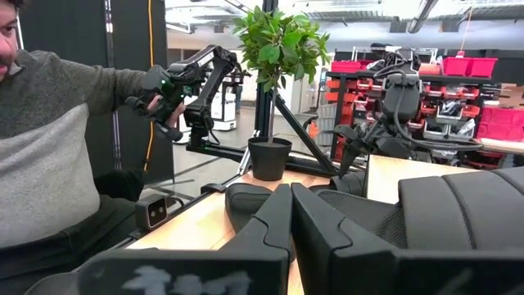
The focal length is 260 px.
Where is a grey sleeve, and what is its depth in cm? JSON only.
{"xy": [106, 85], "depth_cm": 67.9}
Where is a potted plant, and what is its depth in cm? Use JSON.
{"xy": [282, 46], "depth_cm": 54.9}
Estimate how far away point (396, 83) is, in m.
0.510
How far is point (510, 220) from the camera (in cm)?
11.6
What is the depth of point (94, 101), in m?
0.661
